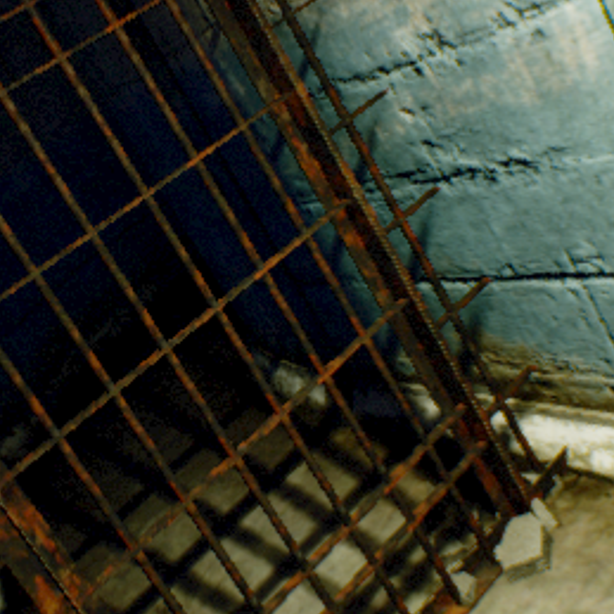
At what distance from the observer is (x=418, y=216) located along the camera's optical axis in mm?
2298

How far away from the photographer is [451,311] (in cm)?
220

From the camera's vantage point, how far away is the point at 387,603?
2288 mm

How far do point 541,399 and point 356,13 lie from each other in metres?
1.25

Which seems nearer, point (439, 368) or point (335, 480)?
point (439, 368)

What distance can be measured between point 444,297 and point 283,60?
0.78 m

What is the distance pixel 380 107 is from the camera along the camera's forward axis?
2.12 m

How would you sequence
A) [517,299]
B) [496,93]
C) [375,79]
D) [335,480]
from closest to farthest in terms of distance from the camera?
1. [496,93]
2. [375,79]
3. [517,299]
4. [335,480]

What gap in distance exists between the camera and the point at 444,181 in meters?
2.14

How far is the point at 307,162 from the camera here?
189 centimetres

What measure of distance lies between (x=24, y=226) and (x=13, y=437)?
5.41ft

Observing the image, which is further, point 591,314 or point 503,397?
point 503,397

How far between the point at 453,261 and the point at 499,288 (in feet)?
0.46

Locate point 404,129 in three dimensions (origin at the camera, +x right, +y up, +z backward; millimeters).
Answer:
(241, 481, -2113)

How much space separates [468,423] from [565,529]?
0.38 meters

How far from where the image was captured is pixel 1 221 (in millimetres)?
1398

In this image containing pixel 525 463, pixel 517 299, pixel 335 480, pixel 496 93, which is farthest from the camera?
pixel 335 480

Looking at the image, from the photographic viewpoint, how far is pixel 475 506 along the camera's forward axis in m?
2.37

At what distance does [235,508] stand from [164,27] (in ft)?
6.00

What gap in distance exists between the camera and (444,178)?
2.14 meters

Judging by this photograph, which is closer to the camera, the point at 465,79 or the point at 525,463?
the point at 465,79

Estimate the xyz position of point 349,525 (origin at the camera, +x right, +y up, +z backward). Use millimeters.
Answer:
(81, -515, -1919)

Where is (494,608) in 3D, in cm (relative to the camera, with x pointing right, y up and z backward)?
(44, -75, -213)
